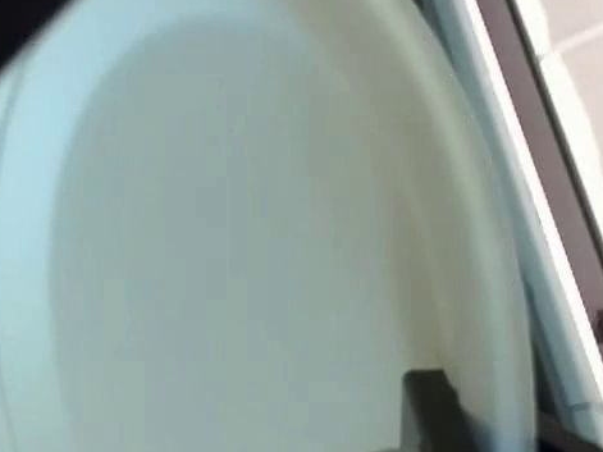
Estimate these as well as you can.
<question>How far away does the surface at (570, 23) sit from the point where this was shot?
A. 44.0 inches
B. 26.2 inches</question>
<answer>B</answer>
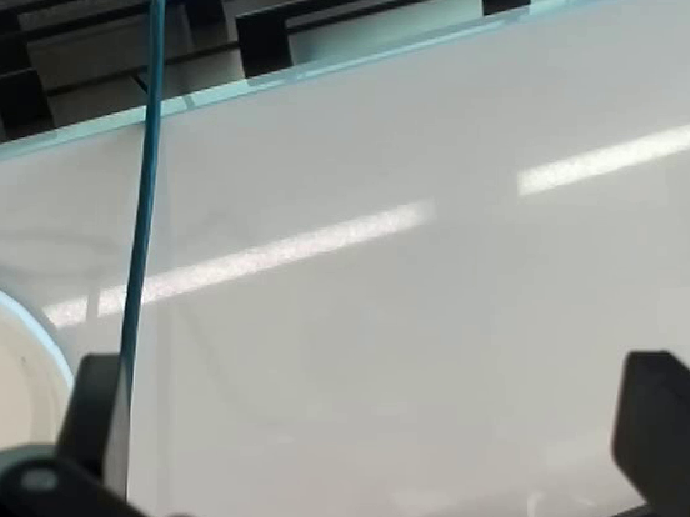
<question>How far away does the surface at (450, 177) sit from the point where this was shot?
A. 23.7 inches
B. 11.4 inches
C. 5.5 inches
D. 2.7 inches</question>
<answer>A</answer>
